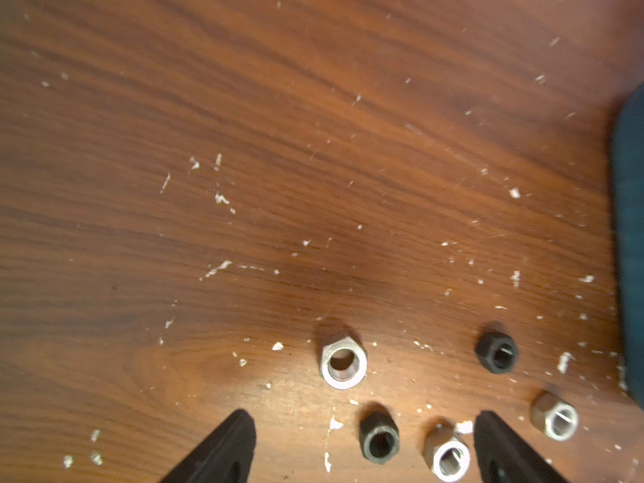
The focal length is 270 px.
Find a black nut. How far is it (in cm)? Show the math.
Location: (380, 438)
Opposite edges: (360, 437), (399, 437)
Span in pixels = 399 - 360 = 39 px
Real span ≈ 2.1 cm
Depth = focal length × real span / span in pixels = 270 × 2.1 / 39 = 14.5 cm
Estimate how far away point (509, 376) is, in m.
0.175
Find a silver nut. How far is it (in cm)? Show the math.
Location: (447, 453)
Opposite edges: (429, 466), (464, 442)
Span in pixels = √((464 - 429)² + (466 - 442)²) = 42 px
Real span ≈ 2.4 cm
Depth = focal length × real span / span in pixels = 270 × 2.4 / 42 = 15.4 cm
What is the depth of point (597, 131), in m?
0.178
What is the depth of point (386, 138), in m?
0.148
